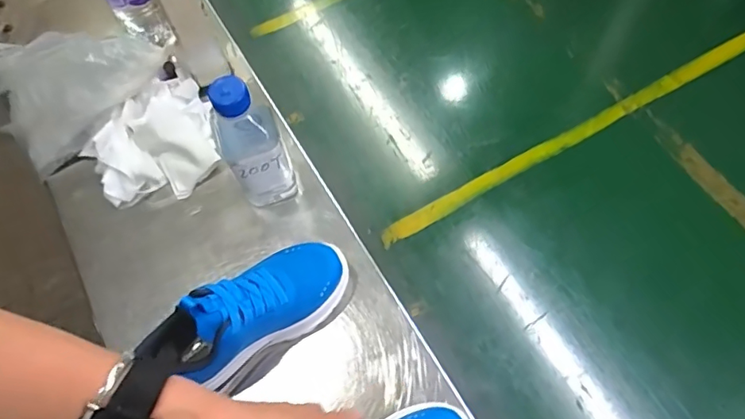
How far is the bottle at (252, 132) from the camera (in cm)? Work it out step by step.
Opposite edges: (223, 76), (273, 204)
Physical size: about 13.6 cm
Size in the image = sqrt((273 - 223)^2 + (204 - 76)^2) = 137 px
Focal length: about 520 px
Depth = focal length * physical size / size in the image = 520 * 13.6 / 137 = 51.6 cm
